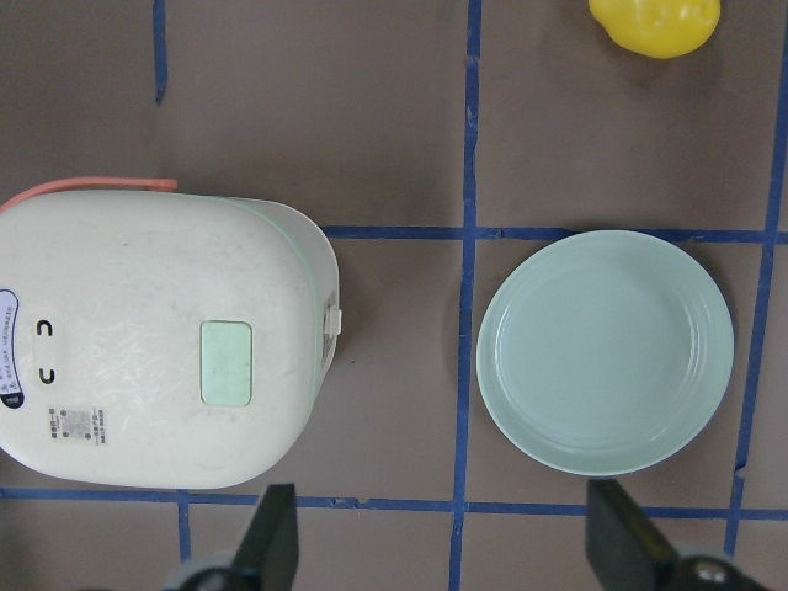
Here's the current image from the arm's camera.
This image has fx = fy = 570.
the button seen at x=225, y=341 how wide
0.025 meters
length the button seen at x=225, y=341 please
0.044 meters
